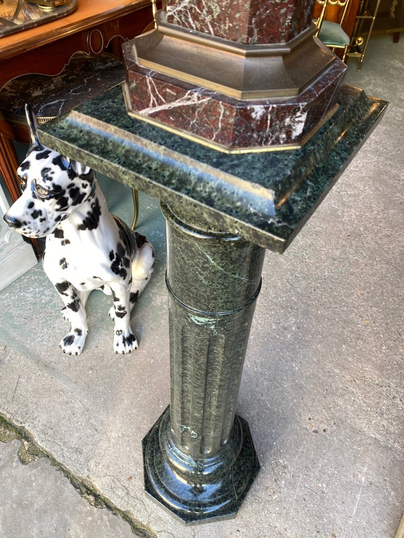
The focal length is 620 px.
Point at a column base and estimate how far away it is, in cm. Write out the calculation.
Location: (198, 475)
Edges: (145, 470), (254, 478)
Apparent size = sqrt((254 - 145)^2 + (478 - 470)^2) = 109 px
Actual size: about 31.1 cm
Distance from the camera = focal length * actual size / apparent size = 620 * 31.1 / 109 = 176.9 cm
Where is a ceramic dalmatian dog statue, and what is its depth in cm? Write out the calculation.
Location: (79, 240)
Edges: (26, 105), (133, 349)
Apparent size = sqrt((133 - 26)^2 + (349 - 105)^2) = 266 px
Actual size: about 77.7 cm
Distance from the camera = focal length * actual size / apparent size = 620 * 77.7 / 266 = 181.1 cm
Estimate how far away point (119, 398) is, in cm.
202.8
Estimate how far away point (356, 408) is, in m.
2.015
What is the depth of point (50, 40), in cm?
190.0
